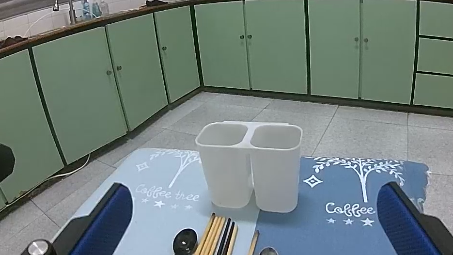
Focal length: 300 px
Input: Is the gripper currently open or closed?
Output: It is open.
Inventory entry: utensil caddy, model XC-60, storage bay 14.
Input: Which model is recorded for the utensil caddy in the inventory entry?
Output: XC-60
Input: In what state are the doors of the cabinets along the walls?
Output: The cabinet doors are shut.
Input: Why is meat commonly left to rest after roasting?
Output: Resting allows the meat to retain more of its juices when it is carved.
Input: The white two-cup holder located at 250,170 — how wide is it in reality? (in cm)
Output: 14.6 cm.
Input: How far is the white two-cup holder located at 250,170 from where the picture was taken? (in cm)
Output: 43.3 cm.
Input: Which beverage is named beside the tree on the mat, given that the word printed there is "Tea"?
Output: The word is "Coffee", not "Tea".
